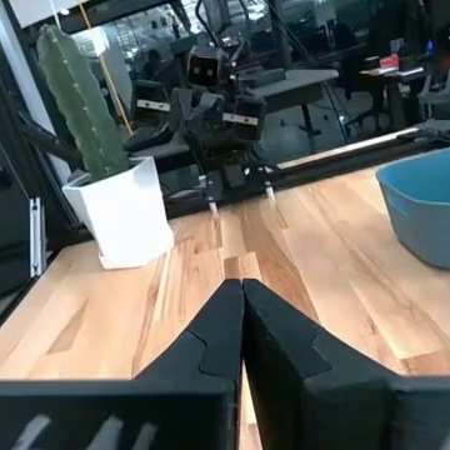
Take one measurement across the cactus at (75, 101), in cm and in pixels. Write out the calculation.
True size ~ 6.5 cm
Endpoints: (60, 109), (101, 90)
Size in the image = sqrt((101 - 60)**2 + (109 - 90)**2) = 45 px
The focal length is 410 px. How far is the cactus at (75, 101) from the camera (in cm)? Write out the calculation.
Depth = focal length * true size / size in the image = 410 * 6.5 / 45 = 59.2 cm
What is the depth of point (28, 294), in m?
0.625
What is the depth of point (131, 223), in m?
0.588
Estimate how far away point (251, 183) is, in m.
0.756
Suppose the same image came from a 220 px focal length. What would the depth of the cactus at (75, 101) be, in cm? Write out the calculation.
Depth = focal length * true size / size in the image = 220 * 6.5 / 45 = 31.8 cm
